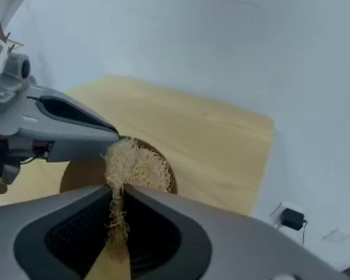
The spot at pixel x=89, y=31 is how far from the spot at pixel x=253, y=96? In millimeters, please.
637
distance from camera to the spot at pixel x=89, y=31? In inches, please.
19.2
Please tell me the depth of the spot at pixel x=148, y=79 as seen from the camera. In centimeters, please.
49.8
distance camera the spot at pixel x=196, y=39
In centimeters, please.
35.6
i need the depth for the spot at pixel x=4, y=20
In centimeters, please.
92.4
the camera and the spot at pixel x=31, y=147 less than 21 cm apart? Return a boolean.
true
